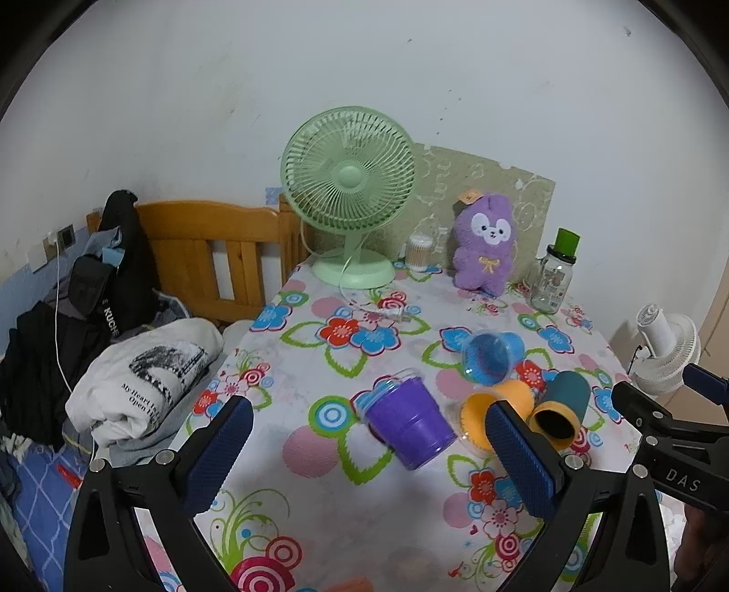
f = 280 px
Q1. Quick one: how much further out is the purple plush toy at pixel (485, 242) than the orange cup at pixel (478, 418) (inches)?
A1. 9.6 inches.

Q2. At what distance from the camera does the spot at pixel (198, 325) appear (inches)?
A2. 22.6 inches.

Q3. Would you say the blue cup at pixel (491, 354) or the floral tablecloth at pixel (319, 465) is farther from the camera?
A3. The blue cup.

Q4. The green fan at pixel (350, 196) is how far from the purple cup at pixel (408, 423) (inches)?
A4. 12.9 inches.

